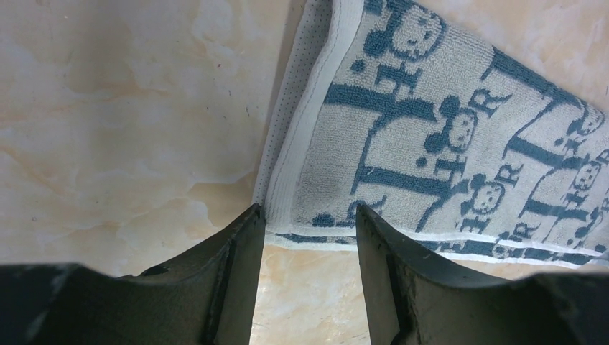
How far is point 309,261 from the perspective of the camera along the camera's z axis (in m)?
0.184

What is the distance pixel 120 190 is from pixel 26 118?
39 mm

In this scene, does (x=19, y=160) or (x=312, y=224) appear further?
(x=312, y=224)

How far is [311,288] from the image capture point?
194mm

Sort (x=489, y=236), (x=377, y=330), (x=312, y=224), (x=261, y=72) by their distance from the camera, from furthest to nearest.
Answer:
(x=489, y=236) → (x=312, y=224) → (x=261, y=72) → (x=377, y=330)

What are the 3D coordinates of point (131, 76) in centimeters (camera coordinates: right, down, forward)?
(-6.6, -3.5, 11.4)

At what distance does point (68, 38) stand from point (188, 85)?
40 millimetres

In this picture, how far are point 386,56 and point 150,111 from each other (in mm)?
105

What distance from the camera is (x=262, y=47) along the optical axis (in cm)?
12.7

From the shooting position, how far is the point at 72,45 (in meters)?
0.104

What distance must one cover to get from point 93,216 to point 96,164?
0.024 metres

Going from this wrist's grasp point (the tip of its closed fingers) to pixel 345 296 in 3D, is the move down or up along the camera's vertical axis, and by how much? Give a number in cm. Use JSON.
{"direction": "down", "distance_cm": 6.5}

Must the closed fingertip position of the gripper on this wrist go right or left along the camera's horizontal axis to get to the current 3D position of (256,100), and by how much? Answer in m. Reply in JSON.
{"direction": "left", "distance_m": 0.023}

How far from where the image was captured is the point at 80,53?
0.106 m

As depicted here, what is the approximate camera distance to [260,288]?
0.586ft

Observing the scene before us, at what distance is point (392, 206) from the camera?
0.179 m

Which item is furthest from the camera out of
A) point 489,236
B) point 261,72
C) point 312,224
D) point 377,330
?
point 489,236

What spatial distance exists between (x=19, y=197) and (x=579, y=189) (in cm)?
36.3

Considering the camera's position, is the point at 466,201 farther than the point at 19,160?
Yes

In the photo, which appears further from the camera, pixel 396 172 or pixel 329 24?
pixel 396 172

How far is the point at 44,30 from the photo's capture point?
10.0 cm

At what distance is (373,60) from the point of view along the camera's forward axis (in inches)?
5.57

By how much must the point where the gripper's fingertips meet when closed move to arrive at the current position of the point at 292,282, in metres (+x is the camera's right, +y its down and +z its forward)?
(-0.010, 0.047, 0.037)

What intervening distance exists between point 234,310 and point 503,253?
24.4cm

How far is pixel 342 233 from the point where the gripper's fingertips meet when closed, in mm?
35

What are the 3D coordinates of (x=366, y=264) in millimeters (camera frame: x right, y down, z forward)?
(22, 36, 119)

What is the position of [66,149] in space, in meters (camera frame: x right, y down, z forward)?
(-0.091, -0.009, 0.115)
